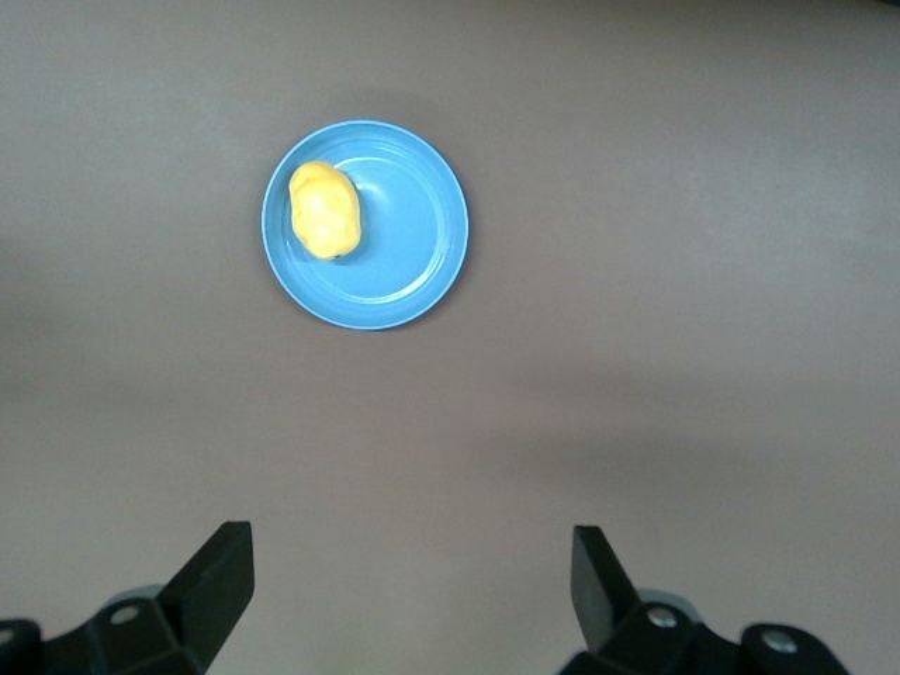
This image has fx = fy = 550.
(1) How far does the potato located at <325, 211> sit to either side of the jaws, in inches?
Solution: 4.0 inches left.
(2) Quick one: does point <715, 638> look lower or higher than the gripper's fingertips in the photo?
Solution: Lower.
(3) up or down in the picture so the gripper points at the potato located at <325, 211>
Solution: Up.
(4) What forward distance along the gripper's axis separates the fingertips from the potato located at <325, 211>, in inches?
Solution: 13.8 inches.
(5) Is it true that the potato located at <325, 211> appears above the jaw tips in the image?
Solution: Yes.
